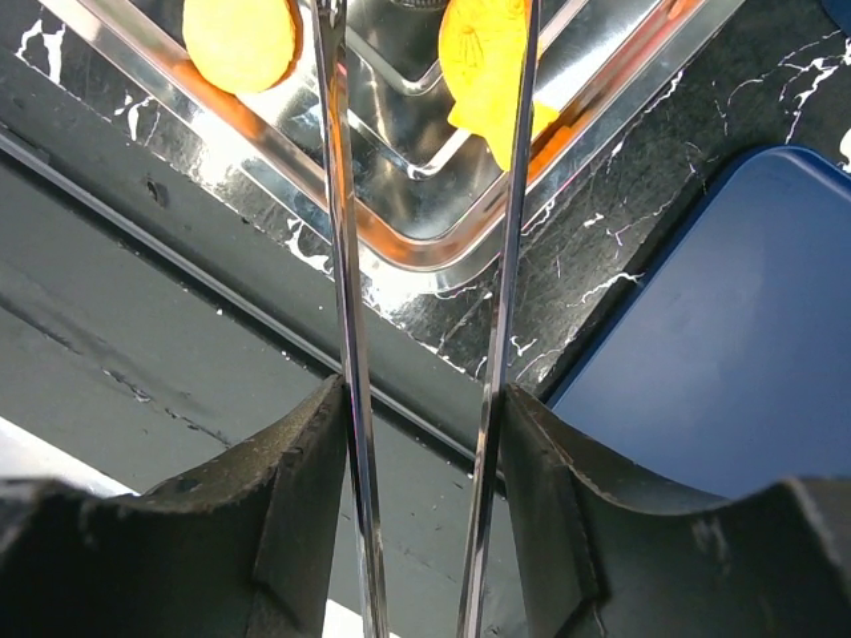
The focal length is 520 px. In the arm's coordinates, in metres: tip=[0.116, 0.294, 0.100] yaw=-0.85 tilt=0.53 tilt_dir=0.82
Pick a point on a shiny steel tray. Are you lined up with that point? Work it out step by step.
Shiny steel tray: pixel (430, 185)
Spot straight below the gripper: (438, 300)
Offset right in the image ≈ -0.003 m
Offset up in the image ≈ 0.051 m
Image right, in the arm's axes = (cos(yaw), sin(yaw)) = (cos(-0.85), sin(-0.85)) = (0.660, -0.751)
Image up, in the arm's axes = (-sin(yaw), cos(yaw)) = (0.751, 0.660)
Move = offset right · image right + offset up · image up = -0.003 · (0.660, -0.751) + 0.051 · (0.751, 0.660) = (0.036, 0.036) m
Target = tip + move = (0.116, 0.294) + (0.036, 0.036) = (0.152, 0.330) m
Length of the move = √(0.036² + 0.036²) = 0.051 m
Lined up (within 0.02 m)? 0.051 ≥ 0.02, so no
